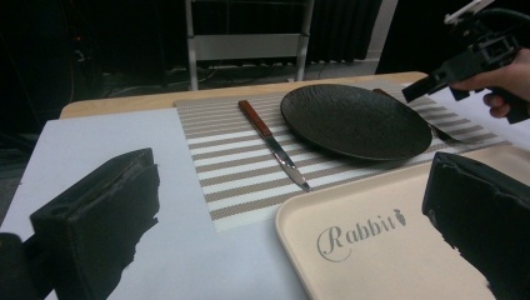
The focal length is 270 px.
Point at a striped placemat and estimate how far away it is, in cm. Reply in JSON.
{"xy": [248, 185], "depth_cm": 28.7}
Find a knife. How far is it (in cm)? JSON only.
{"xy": [289, 168], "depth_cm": 31.2}
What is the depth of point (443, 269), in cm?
22.2
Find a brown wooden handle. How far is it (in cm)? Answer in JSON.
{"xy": [245, 108], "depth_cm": 40.8}
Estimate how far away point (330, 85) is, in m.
0.466
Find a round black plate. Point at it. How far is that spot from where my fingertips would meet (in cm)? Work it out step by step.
Where the fingertips would meet: at (288, 168), depth ≈ 11.4 cm
Round black plate: at (348, 119), depth ≈ 40.4 cm
Ahead = object depth − fingertip depth = 40.4 − 11.4 = 29.0 cm
Right of the fingertips ≈ 11.4 cm
Down from the fingertips ≈ -5.4 cm
Distance = √(ahead² + right² + down²) = √(29.0² + 11.4² + (-5.4)²) = 31.6 cm
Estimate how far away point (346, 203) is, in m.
0.273
